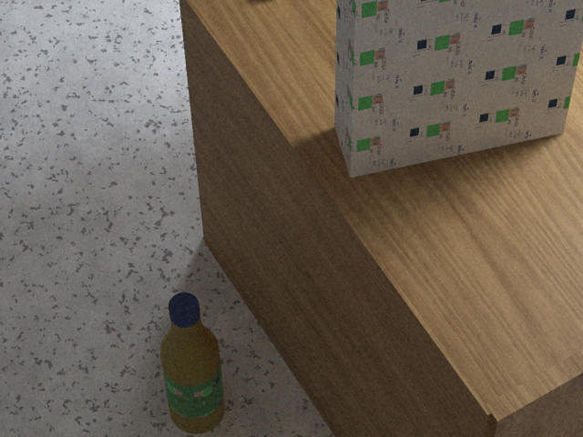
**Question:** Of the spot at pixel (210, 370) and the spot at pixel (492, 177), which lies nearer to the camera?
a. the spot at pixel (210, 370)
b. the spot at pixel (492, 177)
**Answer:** b. the spot at pixel (492, 177)

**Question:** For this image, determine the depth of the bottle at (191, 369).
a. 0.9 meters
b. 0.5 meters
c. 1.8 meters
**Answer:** c. 1.8 meters

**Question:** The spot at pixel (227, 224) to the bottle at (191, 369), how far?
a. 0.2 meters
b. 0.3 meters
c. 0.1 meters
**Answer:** a. 0.2 meters

